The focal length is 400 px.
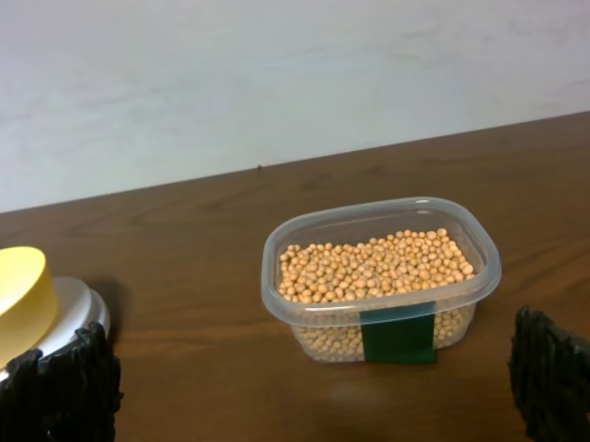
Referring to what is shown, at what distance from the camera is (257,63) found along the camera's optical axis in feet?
1.788

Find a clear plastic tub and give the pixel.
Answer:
(381,285)

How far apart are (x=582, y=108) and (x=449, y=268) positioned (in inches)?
19.23

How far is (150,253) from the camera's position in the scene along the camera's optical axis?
470 millimetres

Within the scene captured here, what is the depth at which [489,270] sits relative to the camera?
24.1 cm

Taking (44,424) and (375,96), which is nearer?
(44,424)

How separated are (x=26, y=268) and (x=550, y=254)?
1.495ft

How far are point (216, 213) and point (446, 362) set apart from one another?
1.119 feet

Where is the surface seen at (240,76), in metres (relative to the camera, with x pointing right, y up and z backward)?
(-0.075, 0.201, -0.554)

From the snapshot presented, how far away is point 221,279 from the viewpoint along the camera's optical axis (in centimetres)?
40.3

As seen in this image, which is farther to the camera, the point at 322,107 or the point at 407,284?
the point at 322,107

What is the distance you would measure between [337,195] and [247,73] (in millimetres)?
215

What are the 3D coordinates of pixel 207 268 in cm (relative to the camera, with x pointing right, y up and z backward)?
(-9.2, -5.0, -42.5)

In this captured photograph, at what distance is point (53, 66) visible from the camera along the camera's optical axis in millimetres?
541

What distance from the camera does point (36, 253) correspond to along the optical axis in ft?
1.111

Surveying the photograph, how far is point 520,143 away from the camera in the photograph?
21.34 inches

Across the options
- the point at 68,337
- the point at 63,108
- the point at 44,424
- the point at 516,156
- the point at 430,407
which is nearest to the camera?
the point at 44,424

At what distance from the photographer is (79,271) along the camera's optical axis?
464mm
